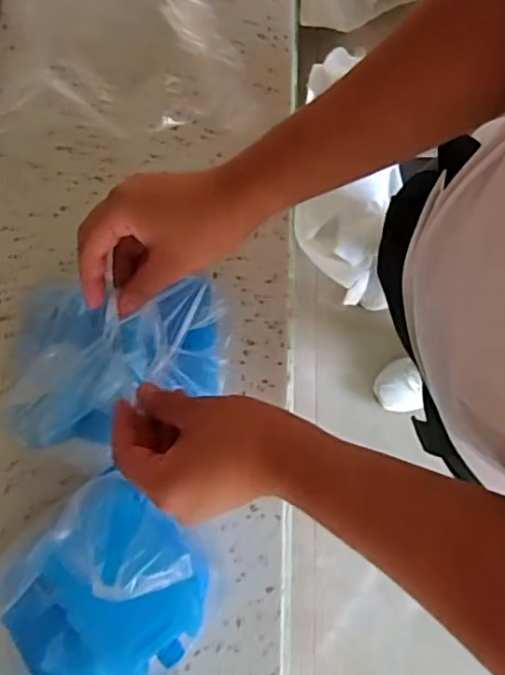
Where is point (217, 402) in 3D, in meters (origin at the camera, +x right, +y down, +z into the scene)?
(-0.022, 0.040, 0.436)

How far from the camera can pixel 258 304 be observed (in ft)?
1.921

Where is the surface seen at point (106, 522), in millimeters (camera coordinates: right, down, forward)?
(-106, 131, 498)

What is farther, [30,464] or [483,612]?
[30,464]

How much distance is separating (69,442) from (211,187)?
28.1 cm

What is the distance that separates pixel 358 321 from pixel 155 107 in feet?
3.152

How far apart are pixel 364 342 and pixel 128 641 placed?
1.046 meters

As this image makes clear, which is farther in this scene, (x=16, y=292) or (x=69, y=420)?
(x=16, y=292)

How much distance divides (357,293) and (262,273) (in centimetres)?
87.4

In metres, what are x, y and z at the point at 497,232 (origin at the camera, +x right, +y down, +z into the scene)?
(0.152, -0.066, 0.345)

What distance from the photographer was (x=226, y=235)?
400 mm

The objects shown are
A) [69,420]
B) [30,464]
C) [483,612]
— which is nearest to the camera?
[483,612]

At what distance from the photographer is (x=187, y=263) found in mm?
405

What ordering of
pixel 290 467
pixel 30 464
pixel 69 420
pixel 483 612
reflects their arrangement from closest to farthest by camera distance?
pixel 483 612
pixel 290 467
pixel 69 420
pixel 30 464

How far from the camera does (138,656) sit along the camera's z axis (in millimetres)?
519

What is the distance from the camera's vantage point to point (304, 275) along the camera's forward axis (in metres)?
1.433

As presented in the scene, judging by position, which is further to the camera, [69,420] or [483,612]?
[69,420]

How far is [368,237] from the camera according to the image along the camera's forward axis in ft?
4.249

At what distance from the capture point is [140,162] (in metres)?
0.603

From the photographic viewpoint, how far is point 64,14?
58.5 centimetres

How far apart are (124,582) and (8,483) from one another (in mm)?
225

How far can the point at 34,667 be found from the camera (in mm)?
559

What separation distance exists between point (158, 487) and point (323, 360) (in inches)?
42.69
